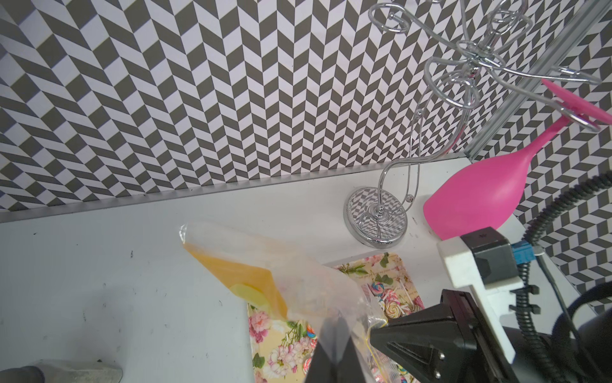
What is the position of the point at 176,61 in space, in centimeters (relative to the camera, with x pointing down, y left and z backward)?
(-18.5, 20.1, -30.7)

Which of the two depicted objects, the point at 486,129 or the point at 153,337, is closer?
the point at 153,337

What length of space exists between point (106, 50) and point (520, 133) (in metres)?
0.92

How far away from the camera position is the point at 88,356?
0.969ft

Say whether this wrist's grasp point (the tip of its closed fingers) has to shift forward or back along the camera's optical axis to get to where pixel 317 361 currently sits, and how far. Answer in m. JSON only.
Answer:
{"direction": "back", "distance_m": 0.028}

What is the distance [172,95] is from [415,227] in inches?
21.00

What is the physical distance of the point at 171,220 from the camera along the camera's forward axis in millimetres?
432

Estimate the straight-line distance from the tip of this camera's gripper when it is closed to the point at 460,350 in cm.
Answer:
15.6

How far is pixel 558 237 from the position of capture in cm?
55.0

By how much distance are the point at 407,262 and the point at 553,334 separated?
0.27 metres

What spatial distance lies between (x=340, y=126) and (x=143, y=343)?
19.66 inches

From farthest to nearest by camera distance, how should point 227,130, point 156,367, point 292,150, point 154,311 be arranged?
point 292,150 → point 227,130 → point 154,311 → point 156,367

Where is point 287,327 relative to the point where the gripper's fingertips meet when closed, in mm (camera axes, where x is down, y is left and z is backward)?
(146, 48, -253)

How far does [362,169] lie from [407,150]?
0.15 metres

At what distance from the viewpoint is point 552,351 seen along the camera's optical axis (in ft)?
0.57

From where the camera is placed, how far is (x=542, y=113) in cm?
56.0

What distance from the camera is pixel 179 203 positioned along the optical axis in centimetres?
45.8

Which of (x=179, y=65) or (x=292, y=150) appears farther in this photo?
(x=292, y=150)

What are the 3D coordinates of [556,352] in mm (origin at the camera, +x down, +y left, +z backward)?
(115, -192, -170)

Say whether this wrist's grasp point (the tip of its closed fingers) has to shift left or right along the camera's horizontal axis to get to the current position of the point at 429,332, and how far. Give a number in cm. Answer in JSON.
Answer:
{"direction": "right", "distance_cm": 9.9}

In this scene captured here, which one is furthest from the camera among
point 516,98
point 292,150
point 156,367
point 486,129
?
point 486,129

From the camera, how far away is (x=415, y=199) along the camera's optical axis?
0.56m

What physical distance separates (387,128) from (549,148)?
426mm

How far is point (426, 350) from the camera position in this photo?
20.4 centimetres

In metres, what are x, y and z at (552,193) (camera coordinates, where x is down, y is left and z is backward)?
(-0.013, -0.613, -0.556)

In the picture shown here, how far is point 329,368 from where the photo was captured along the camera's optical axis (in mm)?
64

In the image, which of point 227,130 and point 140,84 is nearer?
point 140,84
